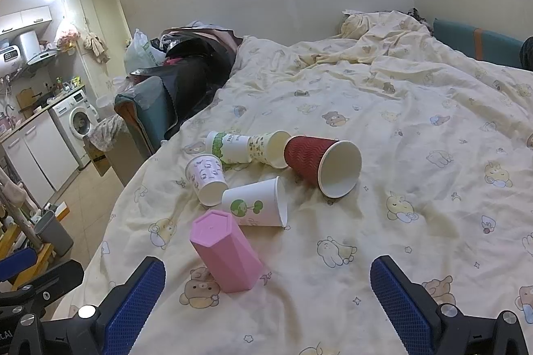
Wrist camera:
(1) Which arrow key, left or right, moves a cursor on this image from the patterned white cup at (204, 171) toward the red cup at (328, 163)?
(a) right (b) left
Solution: a
(2) Suppose you skip the patterned white cup at (204, 171) except when it is nearer the camera than the pink cup at (217, 239). Do you skip the patterned white cup at (204, 171)?
(a) yes (b) no
Solution: a
(3) If a ripple spread out evenly in all directions from the camera, which object would it pass first, the patterned white cup at (204, 171) or the pink cup at (217, 239)?
(a) the pink cup (b) the patterned white cup
Solution: a
(4) If the red cup at (328, 163) and the pink cup at (217, 239) were accidentally swapped, on which side of the pink cup at (217, 239) would the red cup at (328, 163) then be, left or right?
(a) right (b) left
Solution: b
(5) If you index the photo as a matrix with rows counted from the top, does the patterned white cup at (204, 171) sit in an earlier row than the pink cup at (217, 239)?
(a) no (b) yes
Solution: b
